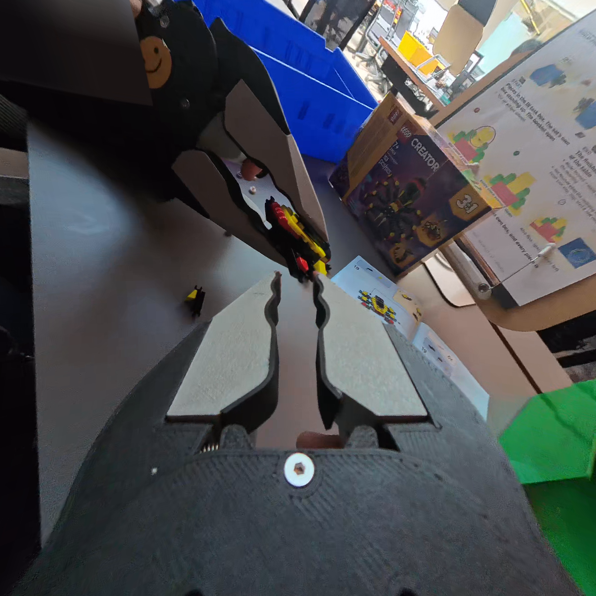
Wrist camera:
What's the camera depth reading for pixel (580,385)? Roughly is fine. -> 0.35 m.
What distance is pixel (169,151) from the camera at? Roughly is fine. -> 0.16 m.
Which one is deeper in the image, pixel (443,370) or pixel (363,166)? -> Pixel (363,166).
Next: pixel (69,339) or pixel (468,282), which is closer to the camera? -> Pixel (69,339).
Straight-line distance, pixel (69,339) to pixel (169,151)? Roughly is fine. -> 0.14 m.
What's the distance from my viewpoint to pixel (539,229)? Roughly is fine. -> 0.32 m.
